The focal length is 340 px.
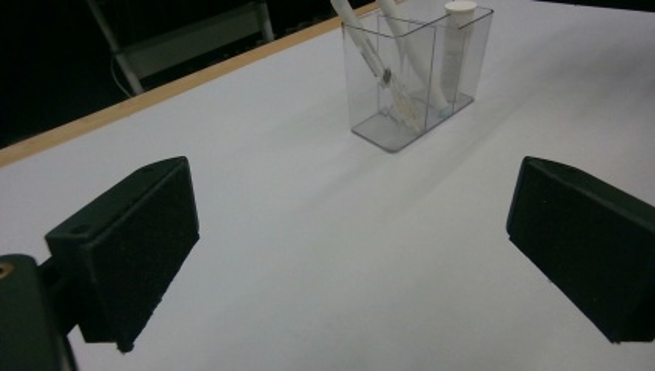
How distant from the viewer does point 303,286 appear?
8.35 inches

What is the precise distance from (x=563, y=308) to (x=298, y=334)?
14.7 centimetres

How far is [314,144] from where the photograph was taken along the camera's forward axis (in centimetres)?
32.2

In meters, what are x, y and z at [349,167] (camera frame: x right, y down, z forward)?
(0.019, -0.016, 0.292)

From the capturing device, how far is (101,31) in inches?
55.18

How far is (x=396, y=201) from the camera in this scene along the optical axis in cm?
25.6

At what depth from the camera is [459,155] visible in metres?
0.29

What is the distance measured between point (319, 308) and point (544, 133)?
9.80 inches

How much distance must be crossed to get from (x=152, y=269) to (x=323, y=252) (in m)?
0.16

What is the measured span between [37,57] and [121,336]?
1.86 metres

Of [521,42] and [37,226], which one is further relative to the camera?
[521,42]

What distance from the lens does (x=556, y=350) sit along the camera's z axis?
0.551 feet

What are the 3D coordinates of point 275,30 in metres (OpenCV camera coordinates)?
(-0.361, -1.085, 2.331)

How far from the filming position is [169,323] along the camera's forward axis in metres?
0.20

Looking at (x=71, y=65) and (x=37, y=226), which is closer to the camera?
(x=37, y=226)

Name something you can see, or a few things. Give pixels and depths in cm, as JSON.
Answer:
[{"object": "holder", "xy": [417, 79], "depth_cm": 26.4}]

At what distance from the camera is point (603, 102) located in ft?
1.04

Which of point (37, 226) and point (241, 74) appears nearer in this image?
point (37, 226)
